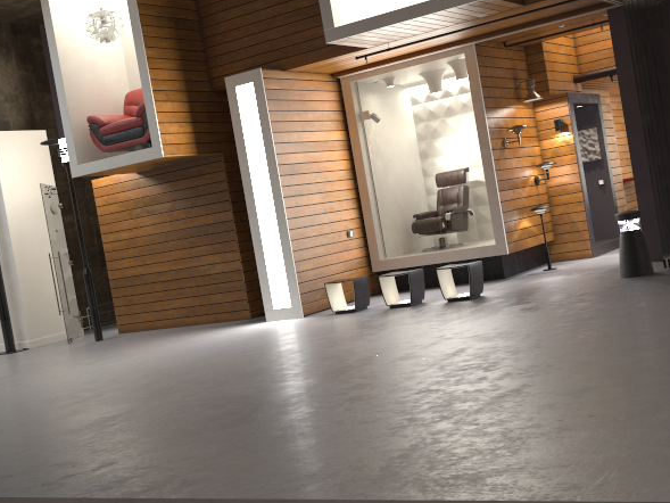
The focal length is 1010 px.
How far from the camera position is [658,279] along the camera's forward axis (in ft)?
32.6

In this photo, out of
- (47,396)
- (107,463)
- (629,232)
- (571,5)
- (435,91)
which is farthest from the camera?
(435,91)

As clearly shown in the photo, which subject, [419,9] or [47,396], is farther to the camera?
[419,9]

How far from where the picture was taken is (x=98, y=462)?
222 inches

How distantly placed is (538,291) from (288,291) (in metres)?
3.26

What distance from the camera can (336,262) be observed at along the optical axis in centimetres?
1312

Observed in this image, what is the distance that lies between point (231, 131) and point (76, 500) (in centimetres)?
910

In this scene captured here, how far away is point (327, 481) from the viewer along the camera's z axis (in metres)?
4.37

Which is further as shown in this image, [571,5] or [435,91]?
[435,91]

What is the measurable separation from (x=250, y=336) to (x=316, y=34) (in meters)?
3.84

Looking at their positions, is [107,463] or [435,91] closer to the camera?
[107,463]

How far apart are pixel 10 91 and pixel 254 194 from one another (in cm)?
571

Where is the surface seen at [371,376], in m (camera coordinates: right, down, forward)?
(0.25, 0.87, 7.01)

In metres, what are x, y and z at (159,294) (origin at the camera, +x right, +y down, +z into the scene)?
(-2.46, 0.60, 14.22)

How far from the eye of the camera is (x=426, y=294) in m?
12.7

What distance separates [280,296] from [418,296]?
188 centimetres

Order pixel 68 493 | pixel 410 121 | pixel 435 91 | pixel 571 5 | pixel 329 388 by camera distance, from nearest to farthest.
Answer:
1. pixel 68 493
2. pixel 329 388
3. pixel 571 5
4. pixel 435 91
5. pixel 410 121

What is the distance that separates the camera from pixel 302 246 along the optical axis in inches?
493

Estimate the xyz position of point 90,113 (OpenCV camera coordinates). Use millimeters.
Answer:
(-3244, -1834, 13454)

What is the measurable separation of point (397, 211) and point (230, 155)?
2.53m

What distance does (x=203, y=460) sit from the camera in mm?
5237

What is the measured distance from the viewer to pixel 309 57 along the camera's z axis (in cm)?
1244

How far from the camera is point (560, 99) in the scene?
13.9 meters
